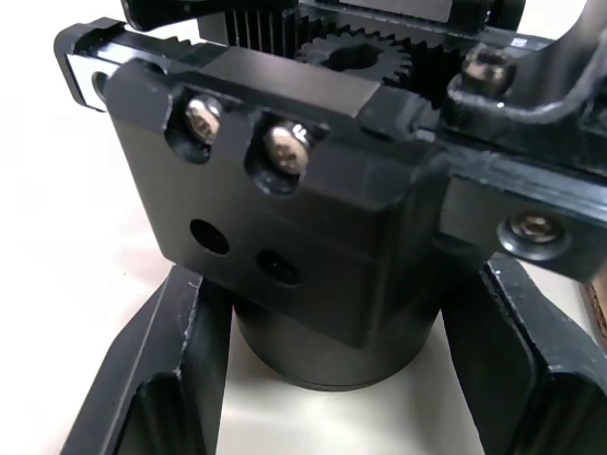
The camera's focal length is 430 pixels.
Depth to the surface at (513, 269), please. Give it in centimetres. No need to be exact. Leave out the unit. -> 7
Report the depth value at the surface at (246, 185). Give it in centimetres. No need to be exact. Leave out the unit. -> 5
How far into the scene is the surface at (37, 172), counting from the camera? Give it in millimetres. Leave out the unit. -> 127
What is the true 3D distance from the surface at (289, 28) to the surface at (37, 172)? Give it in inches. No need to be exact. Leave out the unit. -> 4
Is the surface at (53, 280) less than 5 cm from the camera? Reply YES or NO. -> NO
